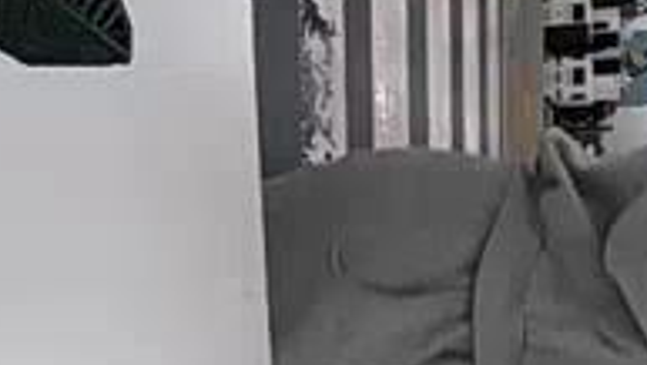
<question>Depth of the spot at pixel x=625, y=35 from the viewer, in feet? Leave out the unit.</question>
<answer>31.5</answer>
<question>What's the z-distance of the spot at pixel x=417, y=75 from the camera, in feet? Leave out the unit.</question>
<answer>12.5</answer>
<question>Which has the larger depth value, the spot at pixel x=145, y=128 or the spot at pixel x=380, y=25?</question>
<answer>spot at pixel x=380, y=25</answer>
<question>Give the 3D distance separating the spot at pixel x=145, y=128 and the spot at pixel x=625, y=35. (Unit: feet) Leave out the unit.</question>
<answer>33.6</answer>
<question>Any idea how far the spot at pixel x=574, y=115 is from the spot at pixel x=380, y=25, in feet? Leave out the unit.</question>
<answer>23.3</answer>
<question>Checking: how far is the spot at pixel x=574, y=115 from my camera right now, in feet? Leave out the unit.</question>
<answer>31.7</answer>
